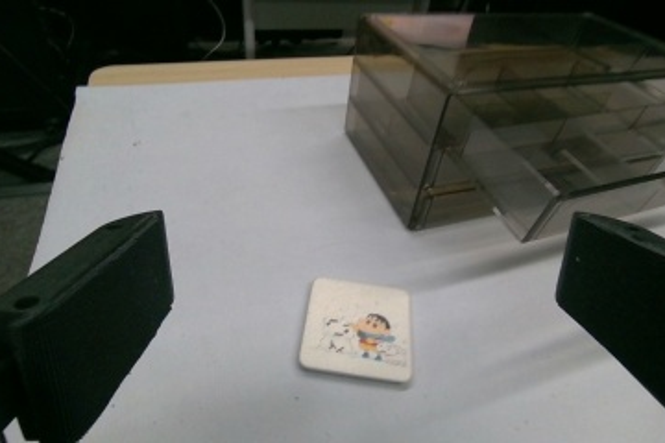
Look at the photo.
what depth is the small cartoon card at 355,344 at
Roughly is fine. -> roughly 21 cm
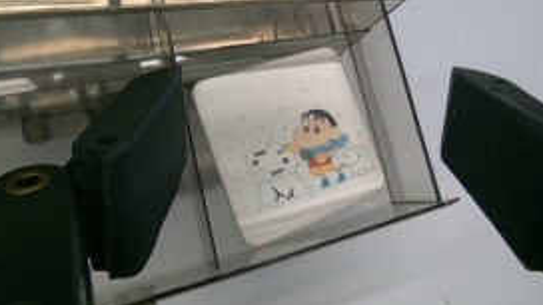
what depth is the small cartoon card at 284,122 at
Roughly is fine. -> roughly 15 cm
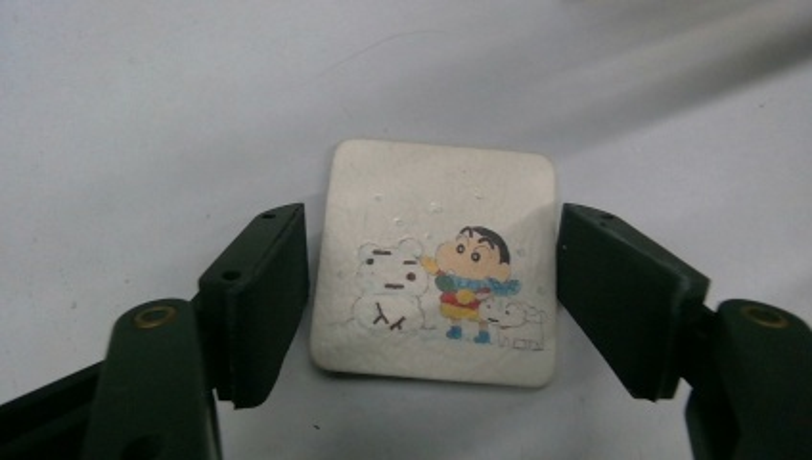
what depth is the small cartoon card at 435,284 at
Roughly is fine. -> roughly 9 cm
